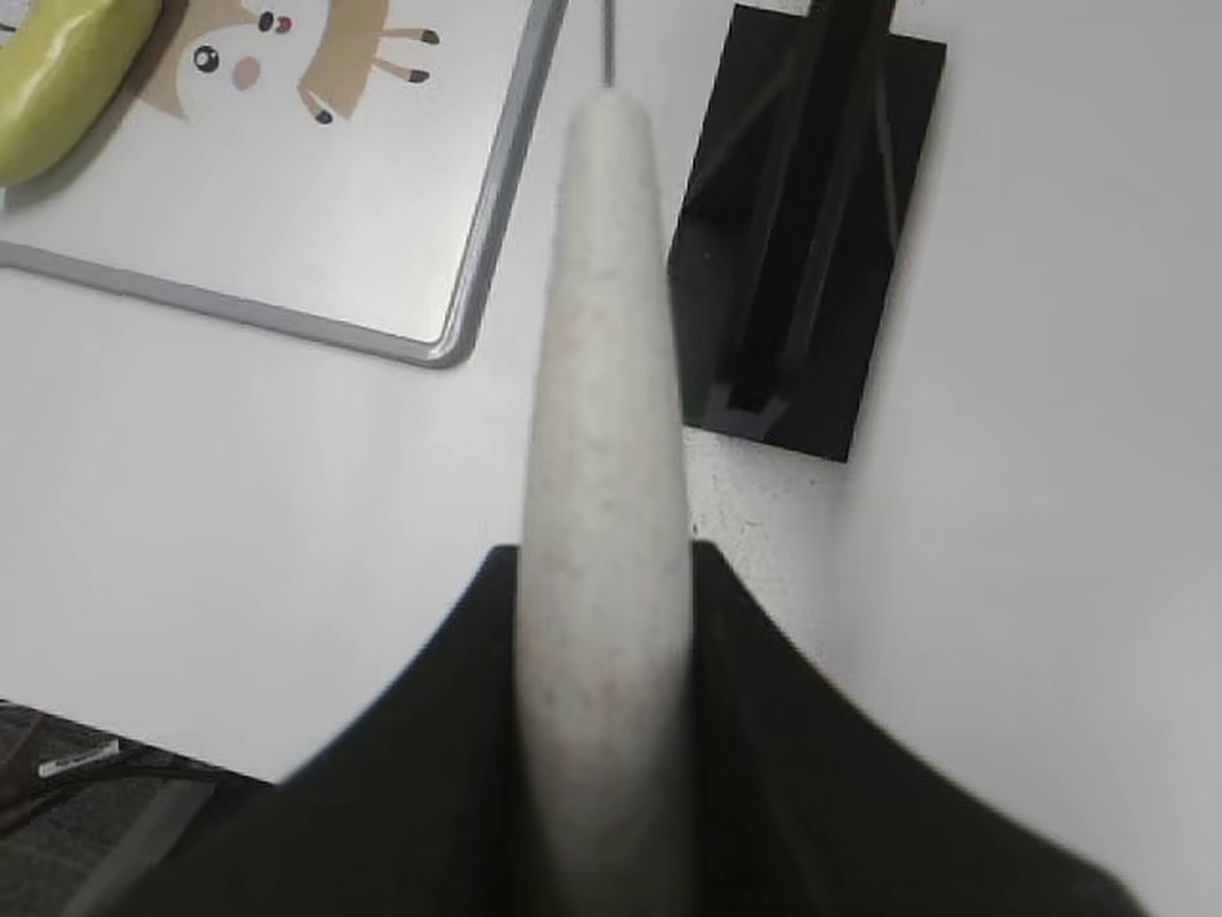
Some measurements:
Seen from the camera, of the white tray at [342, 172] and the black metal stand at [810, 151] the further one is the white tray.
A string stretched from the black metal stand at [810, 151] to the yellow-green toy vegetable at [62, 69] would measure 27.7 cm.
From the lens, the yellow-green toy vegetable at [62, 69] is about 33.7 cm away.
